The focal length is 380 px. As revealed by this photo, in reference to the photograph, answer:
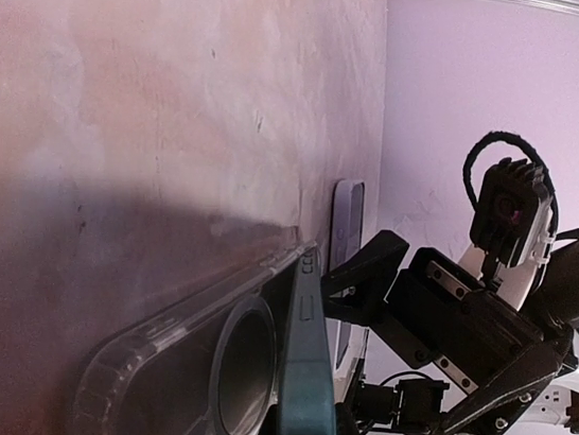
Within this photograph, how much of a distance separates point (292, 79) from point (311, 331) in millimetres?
105

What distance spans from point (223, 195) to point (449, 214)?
2.172ft

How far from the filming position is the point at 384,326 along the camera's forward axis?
0.238m

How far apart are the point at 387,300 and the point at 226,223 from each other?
170mm

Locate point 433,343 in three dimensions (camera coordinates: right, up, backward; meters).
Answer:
(0.090, -0.079, -0.215)

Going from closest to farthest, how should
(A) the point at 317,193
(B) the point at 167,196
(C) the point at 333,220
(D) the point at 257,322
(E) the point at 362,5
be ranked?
1. (B) the point at 167,196
2. (D) the point at 257,322
3. (A) the point at 317,193
4. (C) the point at 333,220
5. (E) the point at 362,5

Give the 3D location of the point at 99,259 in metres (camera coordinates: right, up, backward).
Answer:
(-0.034, -0.007, -0.061)

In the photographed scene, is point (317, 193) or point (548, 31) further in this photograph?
point (548, 31)

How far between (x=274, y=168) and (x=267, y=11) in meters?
0.059

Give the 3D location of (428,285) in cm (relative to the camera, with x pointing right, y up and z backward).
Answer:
(9.0, -4.4, -22.9)

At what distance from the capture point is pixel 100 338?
62mm

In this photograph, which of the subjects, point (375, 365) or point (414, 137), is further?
point (375, 365)

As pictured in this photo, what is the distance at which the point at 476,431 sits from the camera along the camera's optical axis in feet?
0.505

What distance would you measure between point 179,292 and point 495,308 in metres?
0.181

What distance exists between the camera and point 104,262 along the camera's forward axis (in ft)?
0.205

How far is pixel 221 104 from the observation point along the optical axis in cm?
9.8

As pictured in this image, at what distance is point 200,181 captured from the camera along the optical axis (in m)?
0.093

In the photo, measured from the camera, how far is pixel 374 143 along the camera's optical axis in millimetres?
512

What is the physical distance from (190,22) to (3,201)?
0.195 ft

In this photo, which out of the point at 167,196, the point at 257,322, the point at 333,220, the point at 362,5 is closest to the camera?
the point at 167,196

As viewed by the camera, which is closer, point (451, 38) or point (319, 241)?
point (319, 241)

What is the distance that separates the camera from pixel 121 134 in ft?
0.209

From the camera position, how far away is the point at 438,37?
2.193 ft
